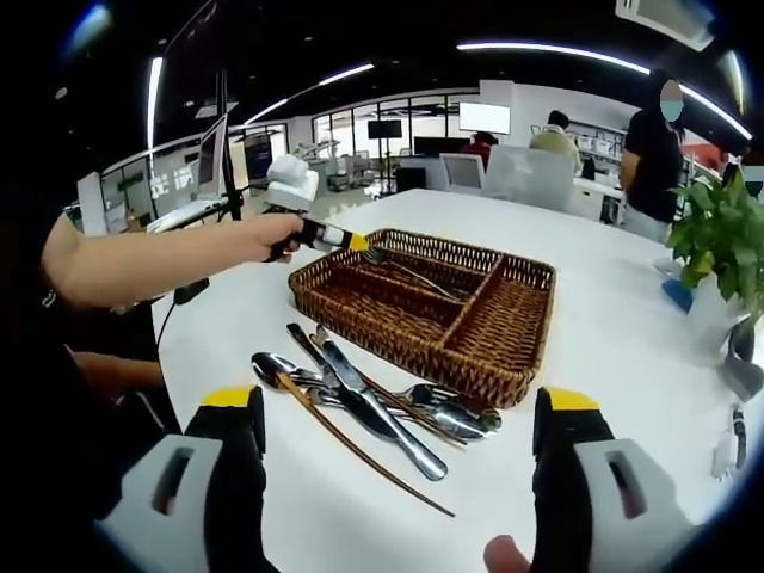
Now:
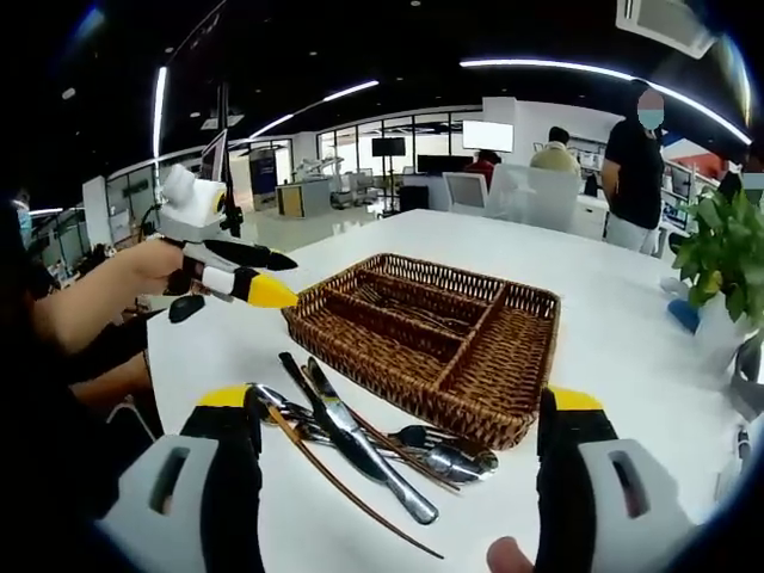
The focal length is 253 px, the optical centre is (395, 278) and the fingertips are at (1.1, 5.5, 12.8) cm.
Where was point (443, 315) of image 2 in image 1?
[444, 285]
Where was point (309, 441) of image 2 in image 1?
[321, 404]
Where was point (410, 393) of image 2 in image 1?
[416, 354]
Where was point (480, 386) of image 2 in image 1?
[481, 349]
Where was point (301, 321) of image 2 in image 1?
[308, 291]
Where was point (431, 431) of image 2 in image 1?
[437, 389]
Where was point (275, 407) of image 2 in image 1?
[285, 374]
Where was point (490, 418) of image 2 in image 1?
[492, 373]
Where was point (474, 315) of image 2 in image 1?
[474, 284]
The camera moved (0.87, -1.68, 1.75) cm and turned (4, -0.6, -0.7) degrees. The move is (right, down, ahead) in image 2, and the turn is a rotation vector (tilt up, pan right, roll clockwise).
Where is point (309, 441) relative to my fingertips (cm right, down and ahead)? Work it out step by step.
In image 1: (321, 404)
Lens distortion: too large to triangulate
Estimated depth: about 20.2 cm
Right of the camera: about -8.5 cm
Down from the camera: about 16.1 cm
Offset = (right, down, depth) - fingertips = (-8.5, 16.1, 20.2) - (1.1, 5.5, 12.8) = (-9.6, 10.6, 7.4) cm
Is that point where the fingertips would close? no
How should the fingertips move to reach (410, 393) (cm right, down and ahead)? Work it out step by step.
In image 1: (416, 354)
Lens distortion: too large to triangulate
Estimated depth: about 22.7 cm
Right of the camera: about 1.4 cm
Down from the camera: about 11.1 cm
Offset = (right, down, depth) - fingertips = (1.4, 11.1, 22.7) - (1.1, 5.5, 12.8) = (0.3, 5.6, 9.9) cm
Is that point where the fingertips would close? no
